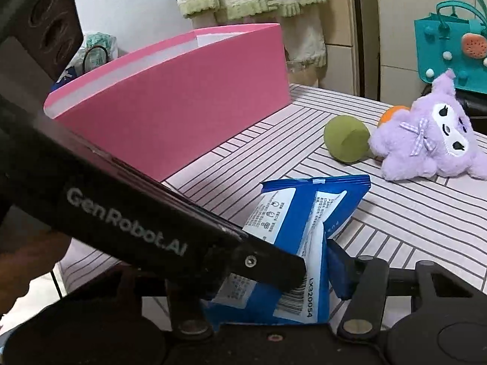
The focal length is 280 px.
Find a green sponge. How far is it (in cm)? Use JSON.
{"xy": [345, 138], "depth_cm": 22.6}
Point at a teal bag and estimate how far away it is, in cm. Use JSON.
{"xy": [465, 51], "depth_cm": 52.5}
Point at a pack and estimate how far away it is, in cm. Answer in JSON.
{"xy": [308, 216], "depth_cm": 16.1}
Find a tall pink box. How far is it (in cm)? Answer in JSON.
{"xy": [174, 100], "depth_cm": 23.4}
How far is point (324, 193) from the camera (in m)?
0.172
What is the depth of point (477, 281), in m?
0.129
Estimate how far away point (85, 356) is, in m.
0.041
